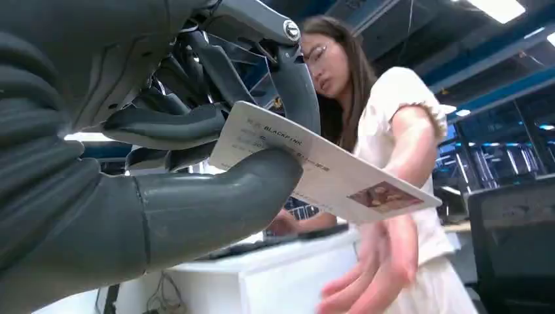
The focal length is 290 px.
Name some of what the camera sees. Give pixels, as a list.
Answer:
- white card (328, 167)

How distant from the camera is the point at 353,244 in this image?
0.422m

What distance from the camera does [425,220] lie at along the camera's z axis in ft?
1.968

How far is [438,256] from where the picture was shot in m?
0.561
